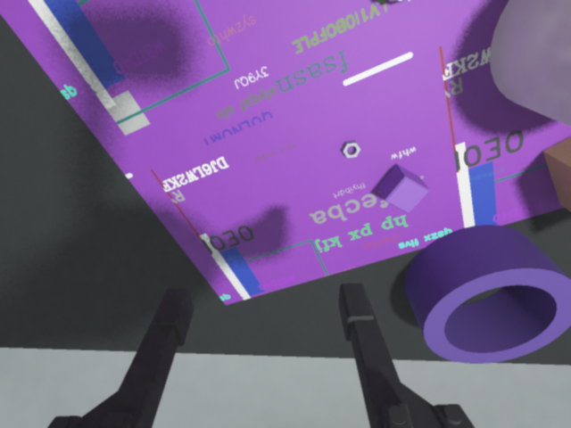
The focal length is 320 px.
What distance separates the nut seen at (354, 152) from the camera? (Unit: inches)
8.2 in
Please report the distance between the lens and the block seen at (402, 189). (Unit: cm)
20.1 cm
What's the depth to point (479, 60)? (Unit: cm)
17.8 cm
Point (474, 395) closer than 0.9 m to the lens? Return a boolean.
False
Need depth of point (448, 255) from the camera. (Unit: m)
0.231 m
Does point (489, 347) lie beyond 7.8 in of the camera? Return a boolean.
True
